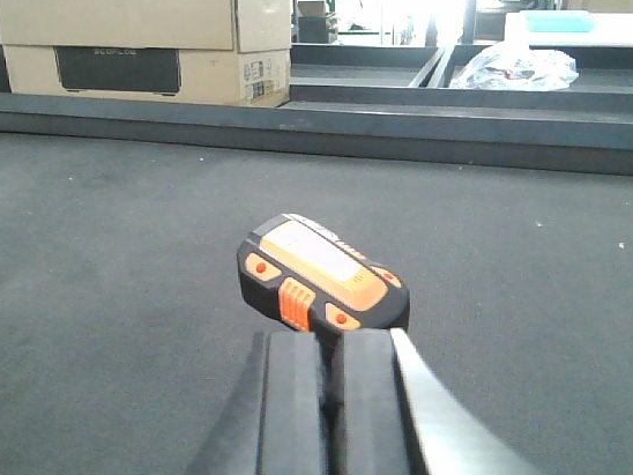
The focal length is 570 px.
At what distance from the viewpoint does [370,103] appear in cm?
113.8

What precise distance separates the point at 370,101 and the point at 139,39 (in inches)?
17.68

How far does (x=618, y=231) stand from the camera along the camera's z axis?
692 millimetres

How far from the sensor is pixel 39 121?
109.0 centimetres

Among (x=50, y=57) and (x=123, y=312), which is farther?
(x=50, y=57)

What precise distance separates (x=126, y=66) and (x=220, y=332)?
2.071 feet

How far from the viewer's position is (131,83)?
1.010m

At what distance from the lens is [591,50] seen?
1.681m

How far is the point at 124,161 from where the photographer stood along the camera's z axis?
38.20 inches

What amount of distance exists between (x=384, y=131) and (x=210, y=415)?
56.8 centimetres

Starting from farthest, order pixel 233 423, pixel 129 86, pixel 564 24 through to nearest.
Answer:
pixel 564 24 → pixel 129 86 → pixel 233 423

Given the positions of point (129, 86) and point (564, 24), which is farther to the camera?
point (564, 24)

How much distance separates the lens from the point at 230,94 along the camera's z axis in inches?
38.16

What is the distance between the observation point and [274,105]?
3.642ft

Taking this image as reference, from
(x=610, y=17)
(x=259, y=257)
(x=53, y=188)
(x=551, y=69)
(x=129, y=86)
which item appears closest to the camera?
(x=259, y=257)

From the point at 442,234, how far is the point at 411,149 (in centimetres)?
24.1

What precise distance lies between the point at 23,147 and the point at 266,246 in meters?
0.891

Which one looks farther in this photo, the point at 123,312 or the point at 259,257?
the point at 123,312

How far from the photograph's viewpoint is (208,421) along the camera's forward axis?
1.543 feet

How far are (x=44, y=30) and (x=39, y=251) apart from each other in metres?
0.500

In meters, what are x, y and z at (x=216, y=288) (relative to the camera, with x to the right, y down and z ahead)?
(-0.110, 0.056, 0.631)

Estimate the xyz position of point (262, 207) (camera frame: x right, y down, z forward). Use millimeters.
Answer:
(-75, -43, 798)

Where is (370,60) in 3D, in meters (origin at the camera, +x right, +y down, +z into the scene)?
(0.173, -0.569, 1.805)
